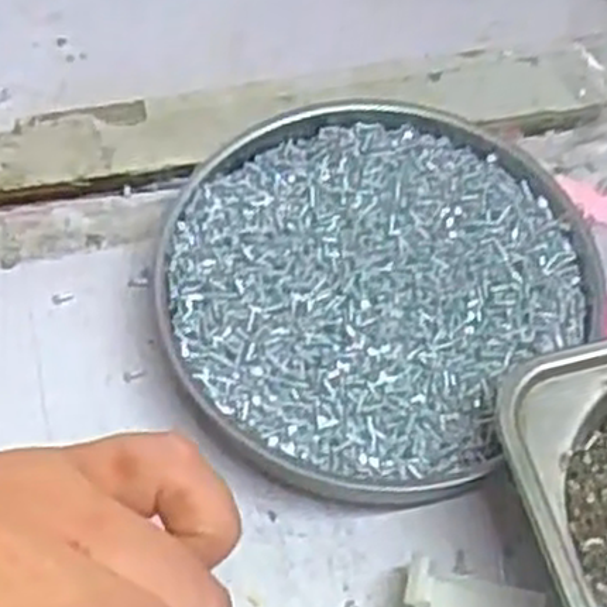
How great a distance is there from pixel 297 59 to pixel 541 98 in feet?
0.293

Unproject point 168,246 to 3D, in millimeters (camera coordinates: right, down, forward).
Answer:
(-42, -17, 337)

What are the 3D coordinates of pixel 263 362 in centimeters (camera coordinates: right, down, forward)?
(-1.2, 1.8, 32.6)

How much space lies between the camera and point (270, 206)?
0.347m

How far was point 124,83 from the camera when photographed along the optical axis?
388 mm

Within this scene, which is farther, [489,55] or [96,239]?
[489,55]

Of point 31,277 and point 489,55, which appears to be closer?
point 31,277

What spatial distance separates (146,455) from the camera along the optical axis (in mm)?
221

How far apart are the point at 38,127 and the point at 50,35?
0.042 meters

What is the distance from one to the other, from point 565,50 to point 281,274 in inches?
5.96

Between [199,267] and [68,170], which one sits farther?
[68,170]

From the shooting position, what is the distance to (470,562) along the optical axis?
314 millimetres

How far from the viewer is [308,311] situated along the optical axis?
336 mm

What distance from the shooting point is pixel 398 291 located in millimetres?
340

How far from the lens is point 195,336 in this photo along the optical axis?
0.328 m

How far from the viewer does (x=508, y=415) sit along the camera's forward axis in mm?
292

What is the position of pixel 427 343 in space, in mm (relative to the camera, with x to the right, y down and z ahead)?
(38, 13, 333)

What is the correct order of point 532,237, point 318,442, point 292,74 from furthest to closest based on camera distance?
1. point 292,74
2. point 532,237
3. point 318,442

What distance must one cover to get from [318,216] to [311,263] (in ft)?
0.055

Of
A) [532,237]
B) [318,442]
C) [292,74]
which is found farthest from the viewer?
[292,74]

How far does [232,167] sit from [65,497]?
0.555 feet

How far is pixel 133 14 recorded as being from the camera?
0.407 metres

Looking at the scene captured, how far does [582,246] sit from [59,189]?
0.174m
